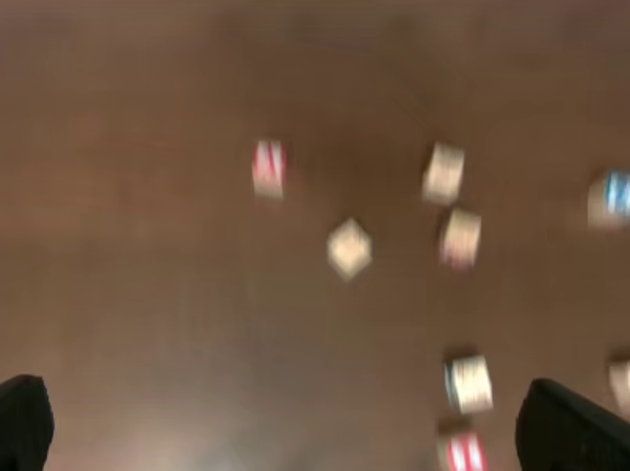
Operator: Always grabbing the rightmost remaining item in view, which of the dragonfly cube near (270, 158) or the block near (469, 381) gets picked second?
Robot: the dragonfly cube
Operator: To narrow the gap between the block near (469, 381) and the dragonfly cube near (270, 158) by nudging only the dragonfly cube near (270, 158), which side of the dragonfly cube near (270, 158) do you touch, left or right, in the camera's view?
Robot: left
